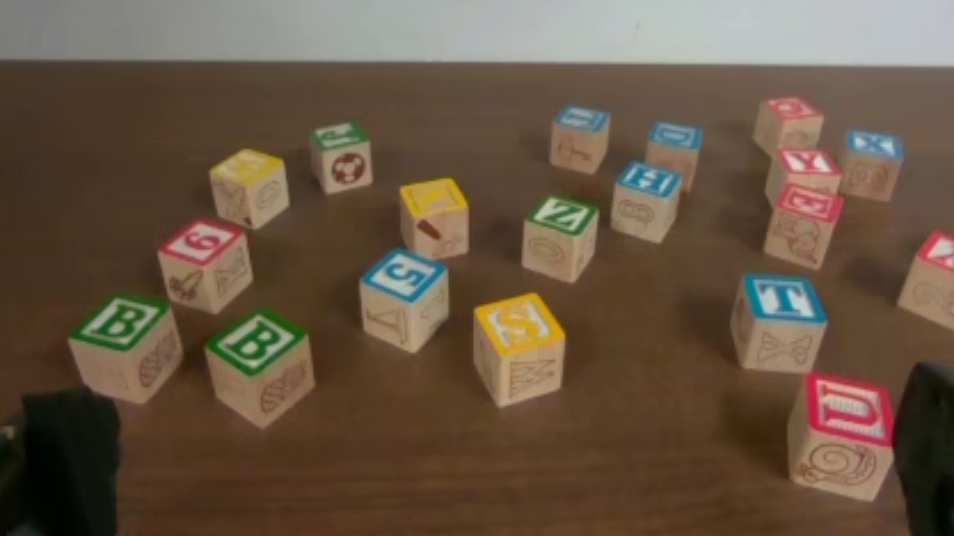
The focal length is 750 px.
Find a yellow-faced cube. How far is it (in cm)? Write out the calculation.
Position in the image: (250, 188)
Edges: (242, 152), (259, 226)
Apparent size = sqrt((259 - 242)^2 + (226 - 152)^2) = 76 px
Real size ≈ 4.3 cm
Depth = focal length * real size / apparent size = 750 * 4.3 / 76 = 42.4 cm
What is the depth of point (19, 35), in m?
0.61
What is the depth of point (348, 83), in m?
0.59
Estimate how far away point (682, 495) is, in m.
0.28
